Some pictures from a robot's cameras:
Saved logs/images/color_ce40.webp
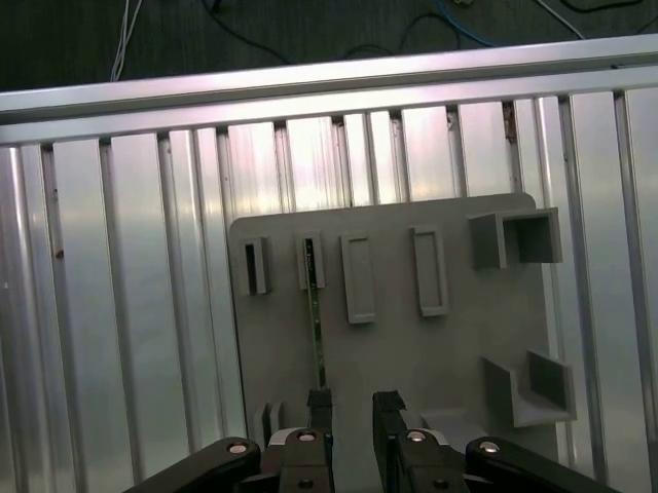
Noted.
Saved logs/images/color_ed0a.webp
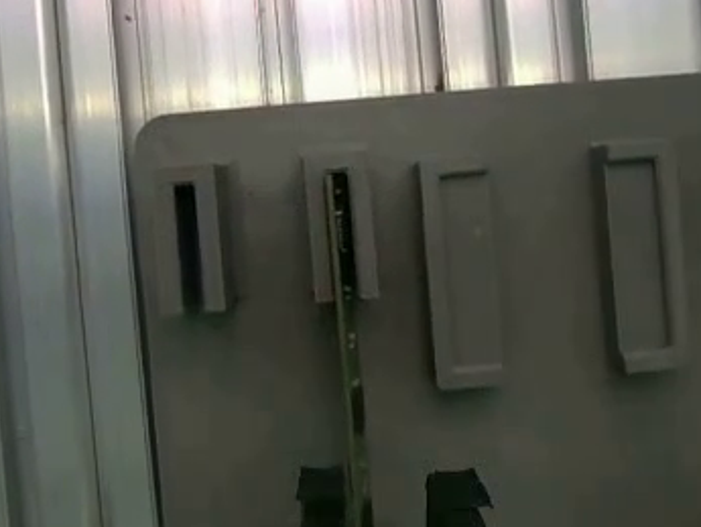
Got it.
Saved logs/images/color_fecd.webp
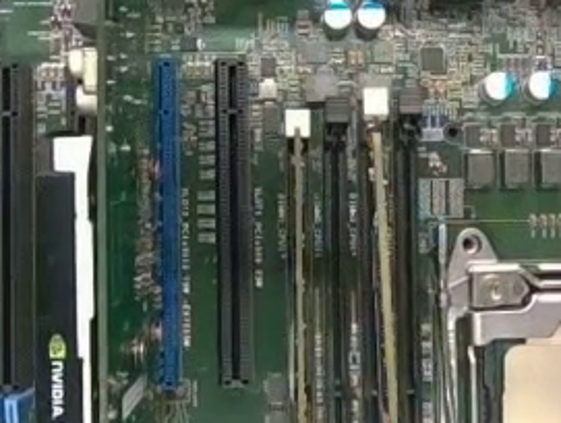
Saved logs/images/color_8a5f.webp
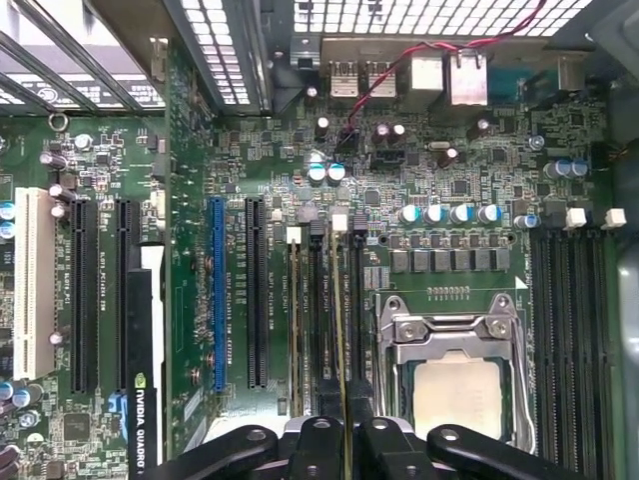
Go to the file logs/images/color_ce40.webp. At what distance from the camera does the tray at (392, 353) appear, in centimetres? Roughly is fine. 27
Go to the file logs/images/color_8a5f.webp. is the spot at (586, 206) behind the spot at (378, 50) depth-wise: yes
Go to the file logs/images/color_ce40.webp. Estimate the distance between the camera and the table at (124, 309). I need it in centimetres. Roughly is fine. 27
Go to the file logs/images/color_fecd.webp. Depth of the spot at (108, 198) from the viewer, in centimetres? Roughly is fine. 17
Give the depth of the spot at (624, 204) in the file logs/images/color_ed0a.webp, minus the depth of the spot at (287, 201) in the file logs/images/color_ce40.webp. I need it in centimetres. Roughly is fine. -8
